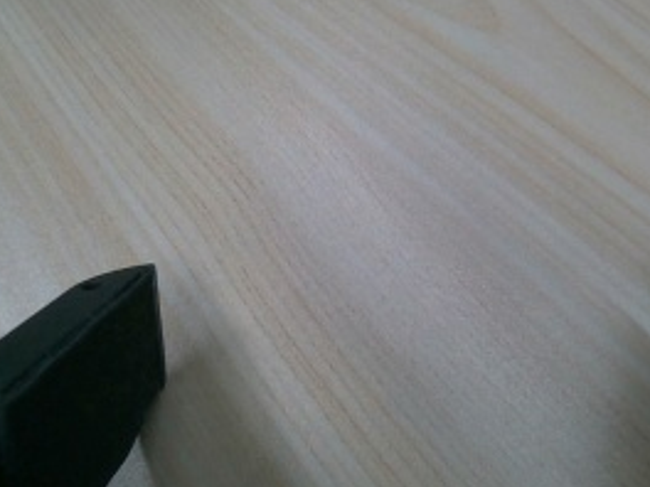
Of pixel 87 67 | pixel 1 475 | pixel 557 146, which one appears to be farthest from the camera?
pixel 87 67

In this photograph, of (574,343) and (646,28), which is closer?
(574,343)

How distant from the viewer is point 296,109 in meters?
0.128

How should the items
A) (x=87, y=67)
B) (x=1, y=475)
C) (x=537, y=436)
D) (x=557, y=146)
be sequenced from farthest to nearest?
(x=87, y=67) > (x=557, y=146) > (x=537, y=436) > (x=1, y=475)

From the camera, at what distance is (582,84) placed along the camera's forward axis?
0.412 ft

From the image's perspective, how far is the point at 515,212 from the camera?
0.111 metres

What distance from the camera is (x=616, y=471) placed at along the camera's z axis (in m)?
0.086

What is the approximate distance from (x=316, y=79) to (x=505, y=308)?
0.071 meters

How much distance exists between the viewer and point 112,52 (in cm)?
14.1

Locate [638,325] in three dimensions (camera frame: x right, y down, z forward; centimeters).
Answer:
(6.0, 1.6, 9.7)

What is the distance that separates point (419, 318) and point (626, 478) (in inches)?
1.73

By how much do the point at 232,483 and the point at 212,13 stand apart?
0.382 ft

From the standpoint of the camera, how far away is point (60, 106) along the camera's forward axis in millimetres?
133

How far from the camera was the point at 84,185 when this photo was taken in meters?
0.122

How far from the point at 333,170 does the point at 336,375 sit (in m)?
0.045

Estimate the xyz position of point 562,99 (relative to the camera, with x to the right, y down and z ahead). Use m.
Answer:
(0.057, -0.034, 0.124)

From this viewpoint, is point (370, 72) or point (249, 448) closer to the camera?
point (249, 448)

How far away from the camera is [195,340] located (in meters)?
0.103

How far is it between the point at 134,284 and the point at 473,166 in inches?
2.98

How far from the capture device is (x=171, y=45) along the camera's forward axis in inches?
5.53

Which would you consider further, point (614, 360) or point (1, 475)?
point (614, 360)

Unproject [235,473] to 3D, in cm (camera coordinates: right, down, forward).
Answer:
(-1.5, 3.9, 9.1)
